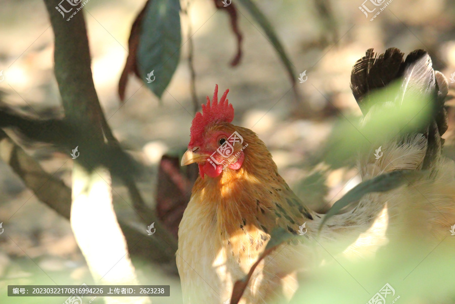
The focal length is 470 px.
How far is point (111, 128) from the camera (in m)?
0.354
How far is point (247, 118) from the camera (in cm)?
36.5
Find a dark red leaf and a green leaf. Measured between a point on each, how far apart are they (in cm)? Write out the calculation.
Dark red leaf: at (173, 191), depth ≈ 36.8 cm
Green leaf: at (375, 126), depth ≈ 32.1 cm
Difference across the image ≈ 15.1 cm
Depth difference = 36.8 - 32.1 = 4.7 cm
Total distance = √(difference across the image² + depth difference²) = √(15.1² + 4.7²) = 15.8 cm
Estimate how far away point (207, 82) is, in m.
0.357
